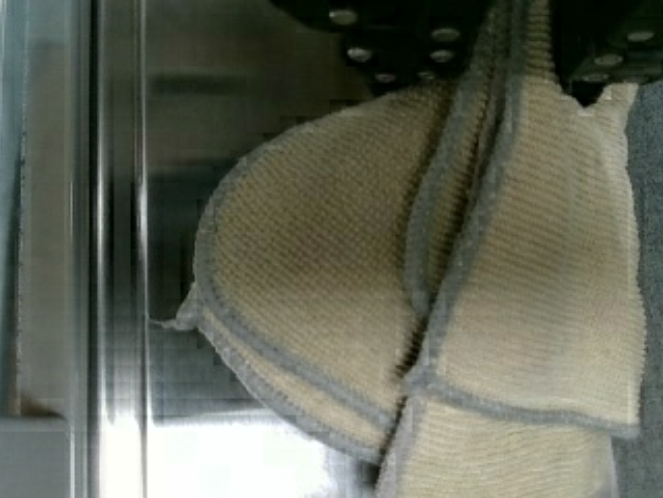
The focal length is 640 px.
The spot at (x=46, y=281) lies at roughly 166 mm from the camera.
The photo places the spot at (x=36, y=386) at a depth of 163 mm.
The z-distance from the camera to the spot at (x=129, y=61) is 167 mm.
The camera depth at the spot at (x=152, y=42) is 167 mm.
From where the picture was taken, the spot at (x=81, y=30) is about 167 mm away.
